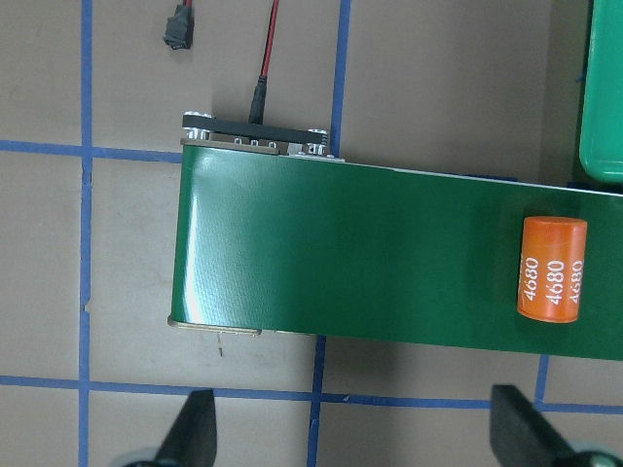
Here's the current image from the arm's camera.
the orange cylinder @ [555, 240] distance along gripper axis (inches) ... 8
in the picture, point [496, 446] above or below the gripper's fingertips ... below
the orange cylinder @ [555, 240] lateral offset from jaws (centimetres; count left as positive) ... -18
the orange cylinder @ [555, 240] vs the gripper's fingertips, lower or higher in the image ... higher
